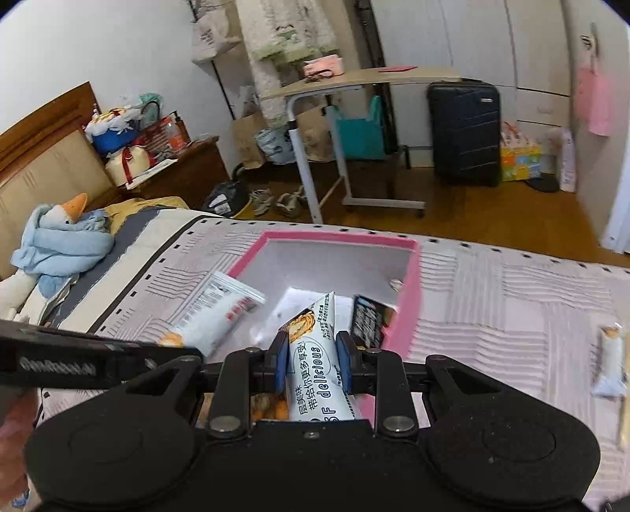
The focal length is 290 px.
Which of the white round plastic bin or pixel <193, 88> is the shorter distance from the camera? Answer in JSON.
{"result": null}

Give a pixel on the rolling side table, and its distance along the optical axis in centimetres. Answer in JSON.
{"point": [354, 82], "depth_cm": 67.4}

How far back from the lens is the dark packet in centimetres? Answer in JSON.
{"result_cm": 33.8}

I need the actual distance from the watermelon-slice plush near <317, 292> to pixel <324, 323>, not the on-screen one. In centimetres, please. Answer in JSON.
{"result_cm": null}

